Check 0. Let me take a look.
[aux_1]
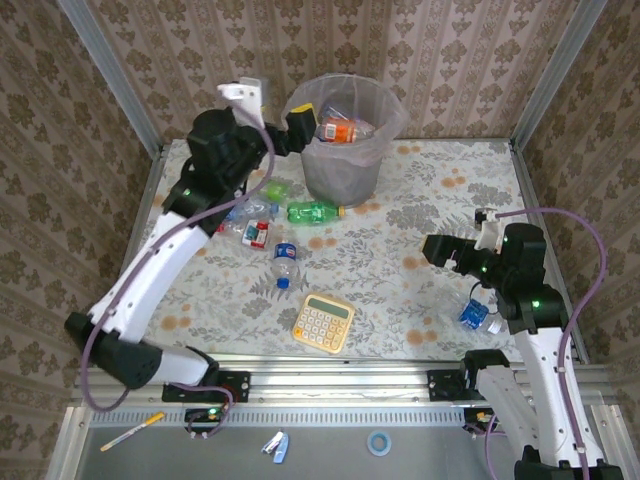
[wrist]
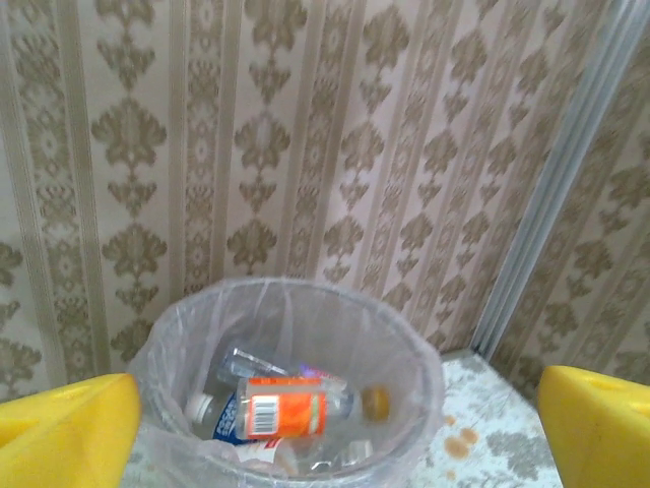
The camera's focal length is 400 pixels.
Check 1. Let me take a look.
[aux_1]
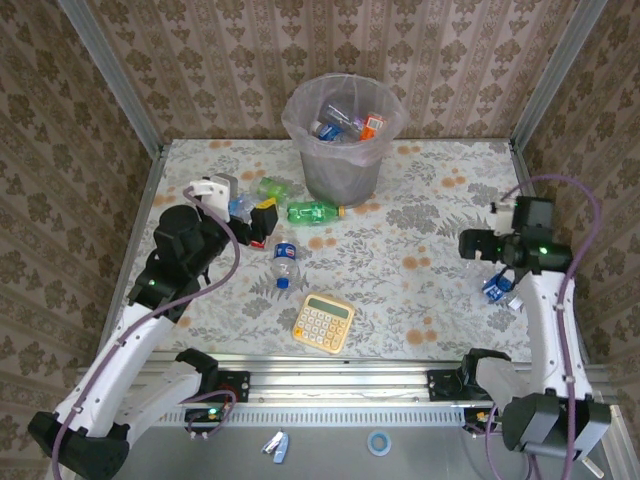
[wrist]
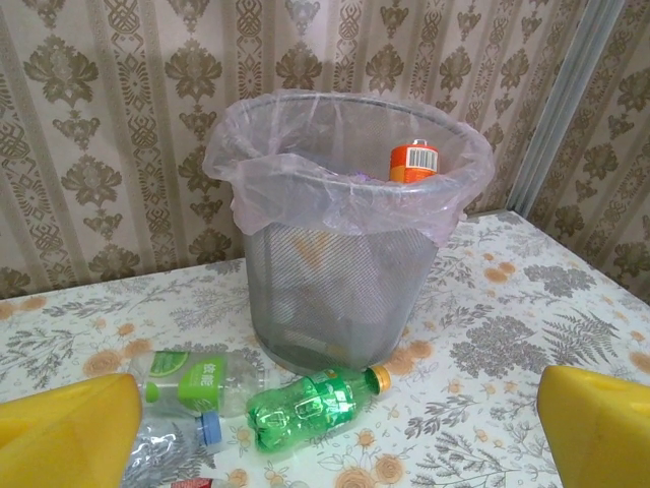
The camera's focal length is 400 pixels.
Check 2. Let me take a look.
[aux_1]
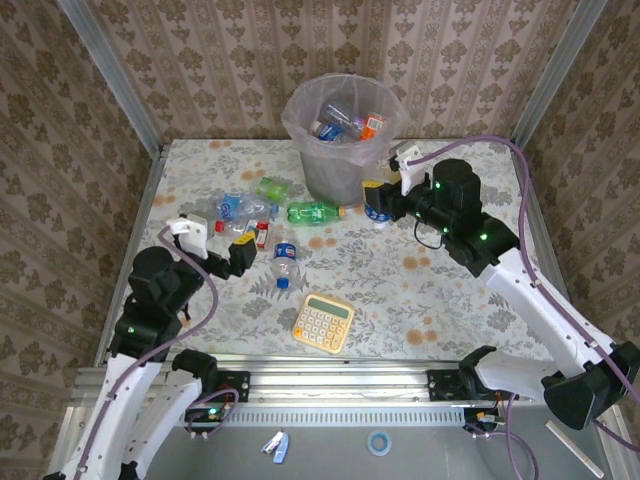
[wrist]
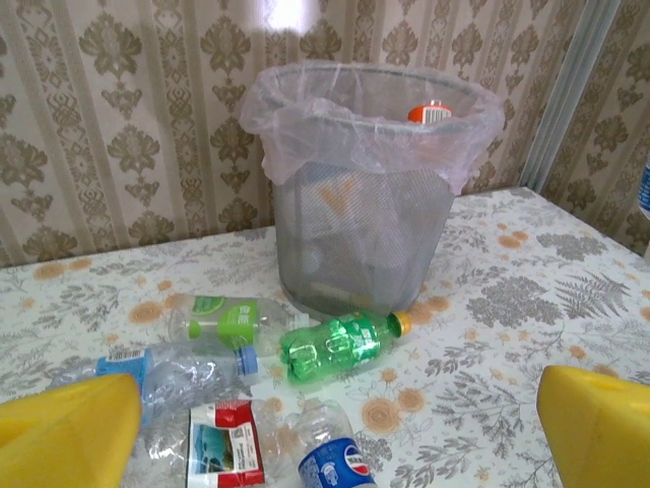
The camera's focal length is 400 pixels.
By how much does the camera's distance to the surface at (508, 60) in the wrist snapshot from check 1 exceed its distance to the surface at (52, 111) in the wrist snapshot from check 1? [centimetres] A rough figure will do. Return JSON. {"result_cm": 25}
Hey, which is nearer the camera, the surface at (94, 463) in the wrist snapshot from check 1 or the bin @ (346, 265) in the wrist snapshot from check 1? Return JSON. {"result": "surface at (94, 463) in the wrist snapshot from check 1"}
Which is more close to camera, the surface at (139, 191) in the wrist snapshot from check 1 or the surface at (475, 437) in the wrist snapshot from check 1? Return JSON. {"result": "surface at (475, 437) in the wrist snapshot from check 1"}
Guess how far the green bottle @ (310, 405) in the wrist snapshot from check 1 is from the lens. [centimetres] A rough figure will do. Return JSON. {"result_cm": 40}
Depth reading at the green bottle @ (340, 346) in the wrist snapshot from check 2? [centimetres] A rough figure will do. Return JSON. {"result_cm": 44}
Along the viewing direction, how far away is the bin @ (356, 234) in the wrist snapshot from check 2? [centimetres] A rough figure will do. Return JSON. {"result_cm": 43}
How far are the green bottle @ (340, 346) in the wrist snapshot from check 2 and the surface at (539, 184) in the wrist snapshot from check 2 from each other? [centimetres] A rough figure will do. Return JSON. {"result_cm": 76}
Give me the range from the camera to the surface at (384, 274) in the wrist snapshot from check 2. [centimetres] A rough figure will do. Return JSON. {"result_cm": 47}
